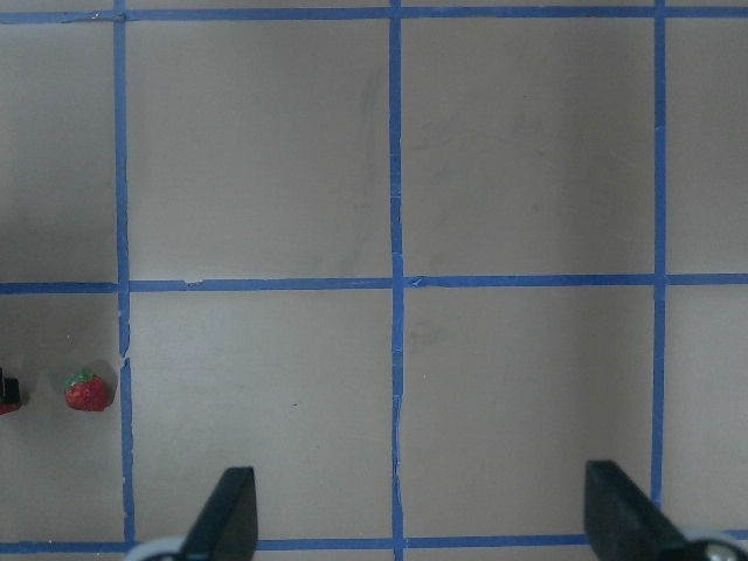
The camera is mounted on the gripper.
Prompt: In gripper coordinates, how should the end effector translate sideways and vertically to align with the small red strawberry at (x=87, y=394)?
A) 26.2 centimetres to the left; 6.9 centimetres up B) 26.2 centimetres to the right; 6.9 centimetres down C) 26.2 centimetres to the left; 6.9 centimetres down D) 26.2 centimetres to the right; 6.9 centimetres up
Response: C) 26.2 centimetres to the left; 6.9 centimetres down

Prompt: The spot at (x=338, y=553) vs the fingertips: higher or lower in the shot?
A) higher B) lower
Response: B) lower

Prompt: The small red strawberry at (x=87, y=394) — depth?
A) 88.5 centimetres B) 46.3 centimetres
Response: B) 46.3 centimetres

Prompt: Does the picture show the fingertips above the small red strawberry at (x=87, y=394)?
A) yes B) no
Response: B) no

